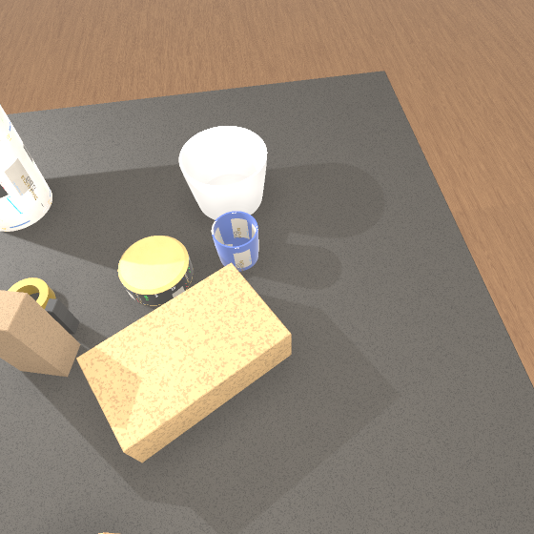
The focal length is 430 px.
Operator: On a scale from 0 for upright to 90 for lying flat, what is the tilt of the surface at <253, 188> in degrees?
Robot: 8°
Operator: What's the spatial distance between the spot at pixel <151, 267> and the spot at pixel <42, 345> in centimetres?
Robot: 14.1cm
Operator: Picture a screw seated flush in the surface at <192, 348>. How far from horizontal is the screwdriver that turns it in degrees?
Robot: 90°
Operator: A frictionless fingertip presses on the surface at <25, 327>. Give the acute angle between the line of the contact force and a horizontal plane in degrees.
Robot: 0°
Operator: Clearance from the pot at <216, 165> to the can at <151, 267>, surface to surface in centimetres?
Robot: 6.2cm
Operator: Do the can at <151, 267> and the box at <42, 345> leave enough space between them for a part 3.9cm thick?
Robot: yes
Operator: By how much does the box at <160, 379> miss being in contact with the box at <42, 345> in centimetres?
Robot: 3.3cm
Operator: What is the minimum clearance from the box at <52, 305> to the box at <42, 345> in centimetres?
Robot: 1.1cm
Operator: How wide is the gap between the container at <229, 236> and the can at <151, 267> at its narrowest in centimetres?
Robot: 3.4cm
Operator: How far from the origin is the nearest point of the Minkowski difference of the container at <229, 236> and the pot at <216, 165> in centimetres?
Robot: 2.1cm
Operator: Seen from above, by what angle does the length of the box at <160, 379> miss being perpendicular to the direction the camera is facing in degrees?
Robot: 36°
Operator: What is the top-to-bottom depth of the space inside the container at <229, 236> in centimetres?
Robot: 4.9cm
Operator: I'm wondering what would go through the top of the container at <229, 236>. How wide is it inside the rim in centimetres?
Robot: 5.1cm
